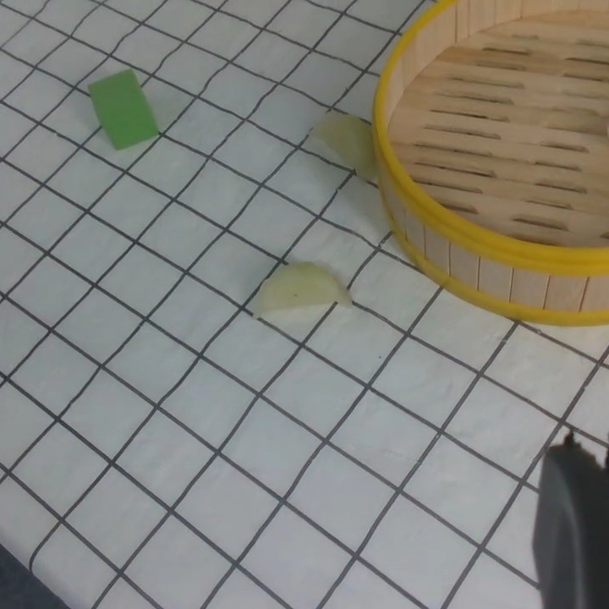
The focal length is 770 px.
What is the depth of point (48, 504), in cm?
43.9
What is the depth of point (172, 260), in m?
0.509
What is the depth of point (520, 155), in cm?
45.7
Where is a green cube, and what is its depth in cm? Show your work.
Location: (127, 119)
Edge pixels: (109, 76), (136, 143)
Size in the image = sqrt((136 - 109)^2 + (143 - 76)^2) = 72 px
True size: about 5.1 cm
Depth = focal length * true size / size in the image = 770 * 5.1 / 72 = 54.5 cm
